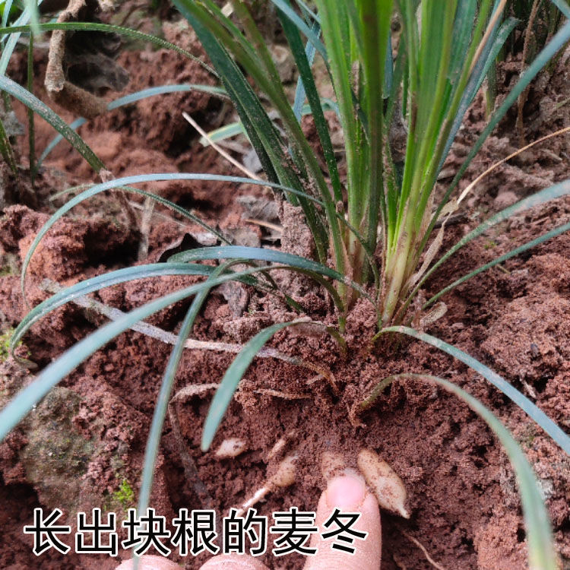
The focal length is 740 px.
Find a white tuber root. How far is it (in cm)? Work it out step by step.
Position in the image: (383, 482)
Endpoints: (361, 450), (406, 517)
Apparent size = sqrt((406 - 361)**2 + (517 - 450)**2) = 81 px
Physical size ~ 2.5 cm
Depth = focal length * physical size / apparent size = 740 * 2.5 / 81 = 22.8 cm
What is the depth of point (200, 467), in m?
0.255
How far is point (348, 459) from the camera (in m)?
0.233
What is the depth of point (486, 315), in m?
0.245
